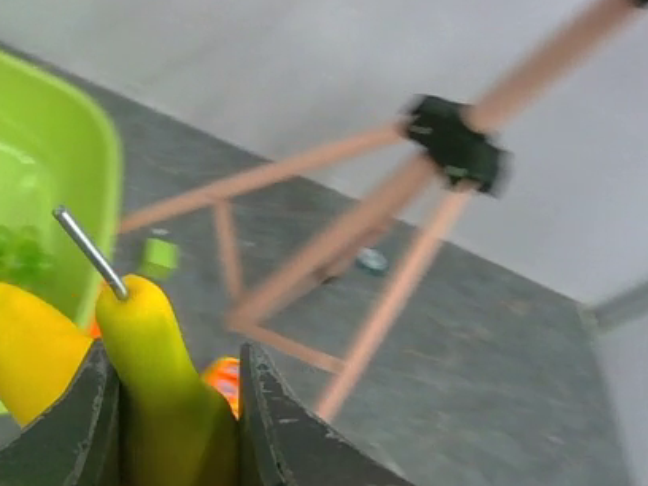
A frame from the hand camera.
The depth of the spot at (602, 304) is 102.5 cm.
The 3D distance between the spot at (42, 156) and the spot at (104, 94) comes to 14.9 cm.
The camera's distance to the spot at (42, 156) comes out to 54.5 cm.
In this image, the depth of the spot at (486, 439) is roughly 75.3 cm.
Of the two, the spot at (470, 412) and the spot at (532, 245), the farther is the spot at (532, 245).
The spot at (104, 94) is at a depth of 67.1 cm.
